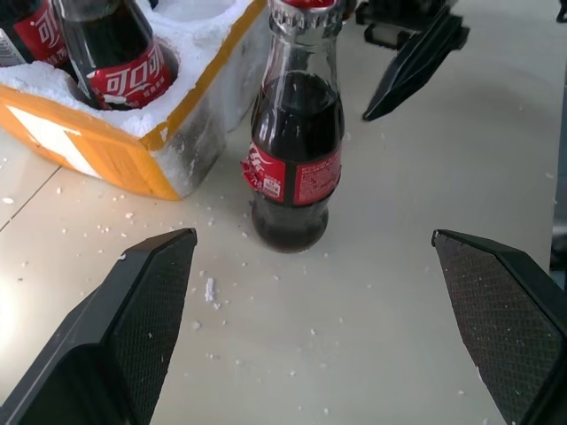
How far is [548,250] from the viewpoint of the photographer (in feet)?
0.884

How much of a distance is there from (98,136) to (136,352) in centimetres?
17.9

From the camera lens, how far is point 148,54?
0.653ft

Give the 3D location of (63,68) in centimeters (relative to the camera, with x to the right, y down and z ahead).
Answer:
(-14.7, -9.8, 23.2)

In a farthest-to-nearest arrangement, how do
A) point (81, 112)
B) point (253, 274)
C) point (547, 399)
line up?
1. point (253, 274)
2. point (81, 112)
3. point (547, 399)

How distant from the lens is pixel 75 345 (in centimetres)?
5.6

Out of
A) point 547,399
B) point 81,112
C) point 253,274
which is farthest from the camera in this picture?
point 253,274

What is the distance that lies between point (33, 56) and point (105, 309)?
22.9 centimetres

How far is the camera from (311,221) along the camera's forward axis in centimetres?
23.6

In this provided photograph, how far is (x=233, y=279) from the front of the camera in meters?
0.252

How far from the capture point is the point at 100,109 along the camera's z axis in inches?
8.28

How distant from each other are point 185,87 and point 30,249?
6.86 inches

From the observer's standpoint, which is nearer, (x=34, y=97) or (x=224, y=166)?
(x=34, y=97)

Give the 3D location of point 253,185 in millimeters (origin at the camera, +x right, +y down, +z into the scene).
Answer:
(-17, -17, 205)

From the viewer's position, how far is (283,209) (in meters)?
0.211

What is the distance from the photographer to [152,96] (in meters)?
0.213

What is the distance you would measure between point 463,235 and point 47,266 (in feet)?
0.906

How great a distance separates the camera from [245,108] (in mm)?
318

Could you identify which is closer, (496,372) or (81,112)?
(496,372)

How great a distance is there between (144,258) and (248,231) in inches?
7.73

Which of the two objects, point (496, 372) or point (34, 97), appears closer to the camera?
point (496, 372)

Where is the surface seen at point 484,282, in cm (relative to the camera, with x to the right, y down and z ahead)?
(4.5, 1.5, 7.8)
